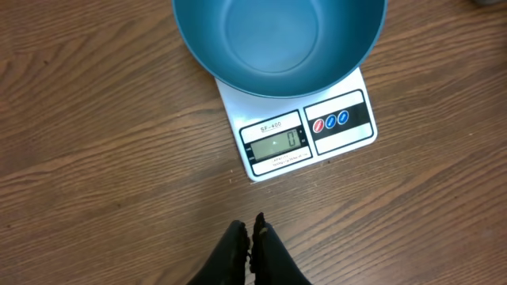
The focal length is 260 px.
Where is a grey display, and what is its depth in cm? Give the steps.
Location: (283, 142)
Edge pixels: (253, 152), (298, 137)
Size in pixels = √((298 − 253)² + (152 − 137)²) = 47 px
True size ≈ 5.1 cm
Distance from the camera = focal length × true size ÷ size in pixels = 260 × 5.1 ÷ 47 = 28.2 cm
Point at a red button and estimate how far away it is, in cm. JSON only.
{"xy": [319, 123], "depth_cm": 27.8}
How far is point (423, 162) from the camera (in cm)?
30.1
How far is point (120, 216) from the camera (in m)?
0.29
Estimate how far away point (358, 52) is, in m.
0.21
